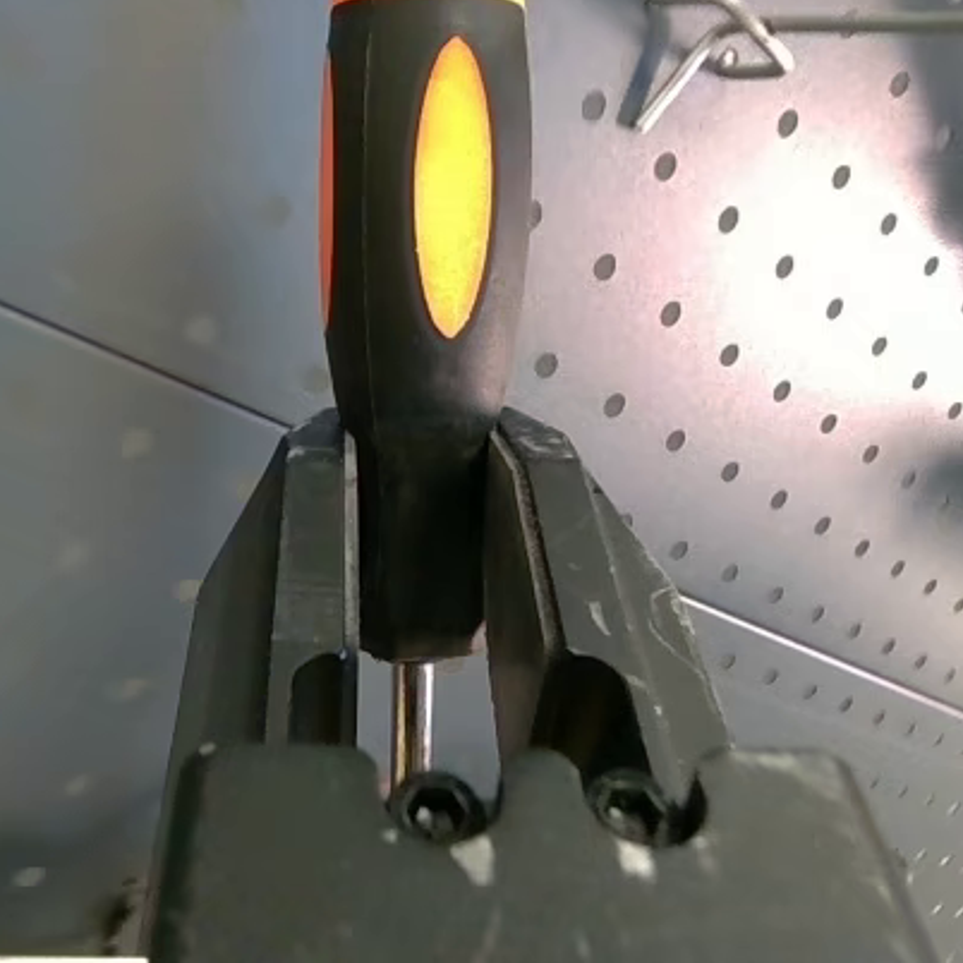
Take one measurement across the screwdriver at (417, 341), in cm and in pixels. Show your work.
Real size ~ 2.3 cm
Edge pixels: (326, 341), (513, 341)
Apparent size = 513 - 326 = 187 px
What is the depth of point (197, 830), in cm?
5.7
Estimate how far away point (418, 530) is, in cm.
11.5
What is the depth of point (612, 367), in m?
0.22
